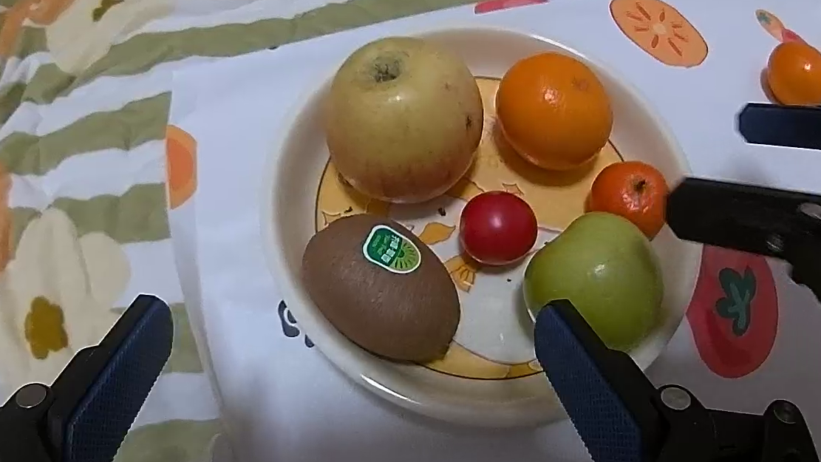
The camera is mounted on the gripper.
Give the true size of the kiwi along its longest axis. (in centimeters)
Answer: 6.4 cm
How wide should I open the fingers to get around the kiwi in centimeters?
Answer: 4.3 cm
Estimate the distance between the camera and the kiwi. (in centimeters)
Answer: 15.0 cm
